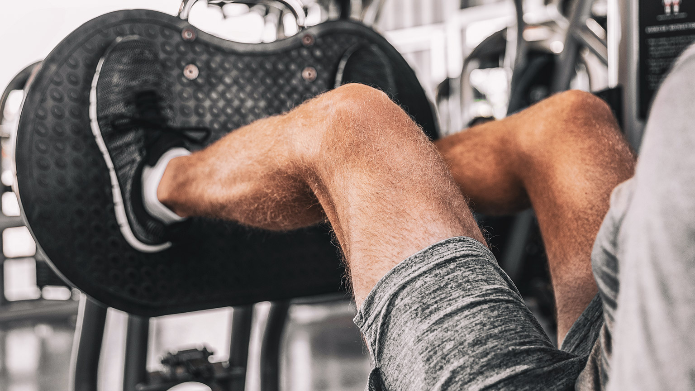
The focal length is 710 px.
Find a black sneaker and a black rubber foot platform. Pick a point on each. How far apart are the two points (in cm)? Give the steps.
Black sneaker: at (133, 131), depth ≈ 98.6 cm
Black rubber foot platform: at (200, 100), depth ≈ 99.8 cm
Difference across the image ≈ 10.1 cm
Depth difference = 99.8 - 98.6 = 1.2 cm
Total distance = √(difference across the image² + depth difference²) = √(10.1² + 1.2²) = 10.2 cm
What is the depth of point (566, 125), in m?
0.862
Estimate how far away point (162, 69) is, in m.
0.984
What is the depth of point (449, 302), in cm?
59.5
